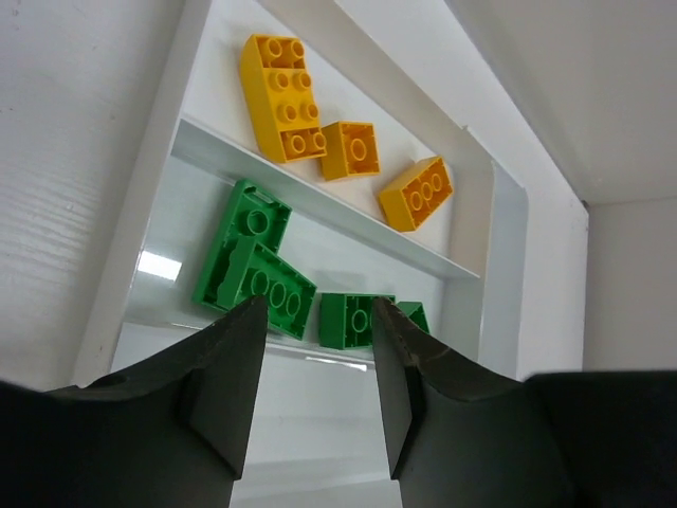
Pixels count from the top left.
Is the orange curved lego at (273, 74) left or right of the fingertips from this viewpoint?
A. right
B. left
=> B.
Using the green lego at (344, 312) as the anchor, which vertical direction in the image is the orange curved lego at (273, 74)? Select up or down.
A. down
B. up
=> B.
